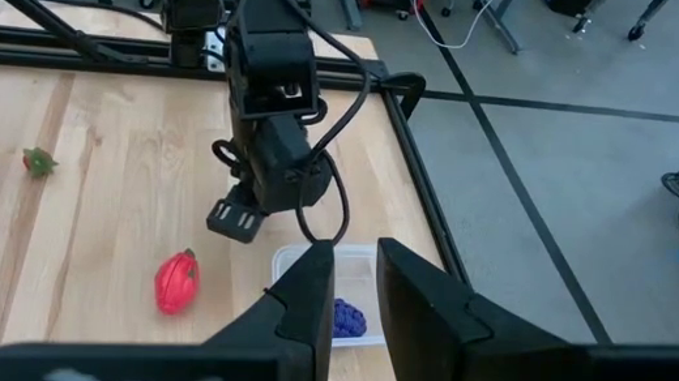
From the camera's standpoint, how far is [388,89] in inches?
32.38

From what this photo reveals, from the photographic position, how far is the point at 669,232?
225.9 cm

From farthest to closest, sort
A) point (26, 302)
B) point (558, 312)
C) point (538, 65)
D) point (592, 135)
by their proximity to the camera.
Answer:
point (538, 65), point (592, 135), point (558, 312), point (26, 302)

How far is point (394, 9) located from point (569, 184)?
1615 mm

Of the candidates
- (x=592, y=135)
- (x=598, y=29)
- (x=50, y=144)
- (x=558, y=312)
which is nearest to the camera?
(x=50, y=144)

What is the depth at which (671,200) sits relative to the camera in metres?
2.439

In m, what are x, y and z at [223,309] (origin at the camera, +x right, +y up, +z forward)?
(-0.138, -0.142, 0.495)

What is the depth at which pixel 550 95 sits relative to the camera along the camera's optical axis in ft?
9.188

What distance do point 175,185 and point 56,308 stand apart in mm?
208

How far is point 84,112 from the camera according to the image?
23.88 inches

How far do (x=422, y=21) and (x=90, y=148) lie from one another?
110.04 inches

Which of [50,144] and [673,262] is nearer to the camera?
[50,144]

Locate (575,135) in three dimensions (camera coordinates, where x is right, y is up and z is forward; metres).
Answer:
(1.397, 0.332, 2.588)

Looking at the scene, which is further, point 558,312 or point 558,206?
point 558,206

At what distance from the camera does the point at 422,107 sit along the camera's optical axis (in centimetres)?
234.1

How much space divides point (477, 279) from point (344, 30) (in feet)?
5.520

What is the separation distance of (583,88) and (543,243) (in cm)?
159.7

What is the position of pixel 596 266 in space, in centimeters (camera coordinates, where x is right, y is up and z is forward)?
(114.2, -34.1, 195.6)

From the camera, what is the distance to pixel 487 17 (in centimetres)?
329.3

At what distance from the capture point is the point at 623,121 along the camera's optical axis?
9.327 feet

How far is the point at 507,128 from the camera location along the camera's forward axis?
2444 millimetres

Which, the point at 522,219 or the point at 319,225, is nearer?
the point at 319,225

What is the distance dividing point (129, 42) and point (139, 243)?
1.261 ft
